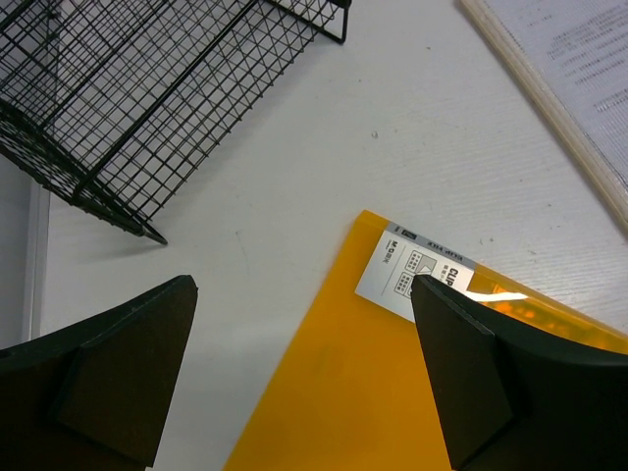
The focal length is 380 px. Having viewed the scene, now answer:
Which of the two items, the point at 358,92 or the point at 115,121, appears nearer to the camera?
the point at 358,92

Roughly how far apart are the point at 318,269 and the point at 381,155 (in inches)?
4.27

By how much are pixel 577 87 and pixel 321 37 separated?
22.4 centimetres

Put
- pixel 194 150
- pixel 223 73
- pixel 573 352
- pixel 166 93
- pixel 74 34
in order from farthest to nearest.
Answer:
1. pixel 74 34
2. pixel 223 73
3. pixel 194 150
4. pixel 166 93
5. pixel 573 352

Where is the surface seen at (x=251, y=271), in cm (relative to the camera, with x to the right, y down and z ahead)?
(-5.2, 2.5, 30.8)

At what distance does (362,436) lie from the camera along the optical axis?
26.4 centimetres

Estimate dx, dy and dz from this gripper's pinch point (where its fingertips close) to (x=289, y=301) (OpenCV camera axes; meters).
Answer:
(-0.015, 0.031, 0.148)

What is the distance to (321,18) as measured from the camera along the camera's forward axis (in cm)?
36.3

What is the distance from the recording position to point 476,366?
0.091m

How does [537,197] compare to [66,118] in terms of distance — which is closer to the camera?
[537,197]

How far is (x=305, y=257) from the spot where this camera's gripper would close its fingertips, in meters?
0.156

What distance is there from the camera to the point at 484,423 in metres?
0.087

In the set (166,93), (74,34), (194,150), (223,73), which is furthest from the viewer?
(74,34)

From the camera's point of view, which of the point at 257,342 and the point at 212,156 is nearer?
the point at 257,342

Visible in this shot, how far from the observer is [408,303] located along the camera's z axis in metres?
0.271

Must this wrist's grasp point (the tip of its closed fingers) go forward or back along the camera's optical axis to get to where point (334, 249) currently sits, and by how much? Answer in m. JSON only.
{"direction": "forward", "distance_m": 0.154}

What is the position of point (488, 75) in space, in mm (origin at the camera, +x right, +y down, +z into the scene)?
(146, -141, 325)

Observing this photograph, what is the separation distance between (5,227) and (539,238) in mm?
502

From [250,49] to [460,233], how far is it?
0.258 metres

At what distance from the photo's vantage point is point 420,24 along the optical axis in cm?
34.8

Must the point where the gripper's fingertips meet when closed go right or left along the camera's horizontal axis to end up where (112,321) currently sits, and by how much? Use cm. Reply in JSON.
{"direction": "left", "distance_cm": 4.6}

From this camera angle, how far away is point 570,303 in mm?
269

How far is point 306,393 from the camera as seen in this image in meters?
0.277

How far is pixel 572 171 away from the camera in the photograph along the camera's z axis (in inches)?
11.52

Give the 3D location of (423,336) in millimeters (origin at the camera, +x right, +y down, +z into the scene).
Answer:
(38, 34, 136)

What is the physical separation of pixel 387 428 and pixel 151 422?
0.643 ft

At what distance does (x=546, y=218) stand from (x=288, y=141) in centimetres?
21.4
